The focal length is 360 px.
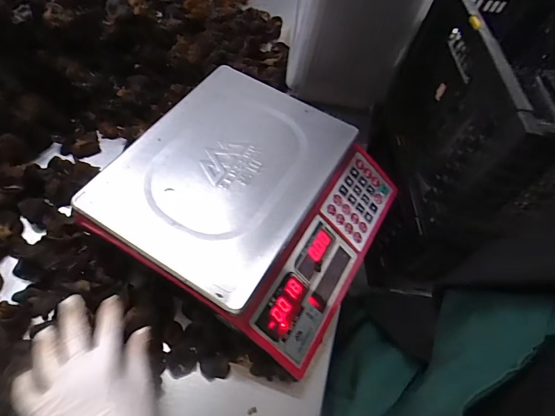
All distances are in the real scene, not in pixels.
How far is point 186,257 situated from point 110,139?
12.26 inches

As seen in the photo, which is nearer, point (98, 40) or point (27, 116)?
point (27, 116)

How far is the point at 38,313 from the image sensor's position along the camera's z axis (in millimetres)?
397

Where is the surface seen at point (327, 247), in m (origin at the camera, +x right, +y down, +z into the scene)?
(0.059, 0.048, 0.450)

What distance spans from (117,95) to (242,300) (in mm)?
414

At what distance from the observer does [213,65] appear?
0.632 meters

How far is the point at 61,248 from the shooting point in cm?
42.1

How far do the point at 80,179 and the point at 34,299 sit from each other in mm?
183

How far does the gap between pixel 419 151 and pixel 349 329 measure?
346mm

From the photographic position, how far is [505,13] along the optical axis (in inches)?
26.92

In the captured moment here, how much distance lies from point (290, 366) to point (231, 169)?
227 mm

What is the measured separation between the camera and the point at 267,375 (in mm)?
415

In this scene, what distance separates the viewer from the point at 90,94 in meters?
0.562

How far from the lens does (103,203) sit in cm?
38.1

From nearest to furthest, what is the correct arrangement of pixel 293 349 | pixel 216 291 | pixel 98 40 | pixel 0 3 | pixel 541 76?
pixel 216 291
pixel 293 349
pixel 0 3
pixel 98 40
pixel 541 76

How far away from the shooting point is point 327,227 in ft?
1.493

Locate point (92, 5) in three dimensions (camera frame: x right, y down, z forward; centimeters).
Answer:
(-29.5, -32.3, 55.7)

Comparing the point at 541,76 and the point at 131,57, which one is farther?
the point at 541,76

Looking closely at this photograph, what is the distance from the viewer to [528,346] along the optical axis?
23.6 centimetres

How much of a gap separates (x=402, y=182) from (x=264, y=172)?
1.176ft

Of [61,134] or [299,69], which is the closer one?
[61,134]

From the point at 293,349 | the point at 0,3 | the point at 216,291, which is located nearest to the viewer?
the point at 216,291

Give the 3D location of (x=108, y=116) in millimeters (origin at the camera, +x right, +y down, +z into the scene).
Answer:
(-271, -147, 562)
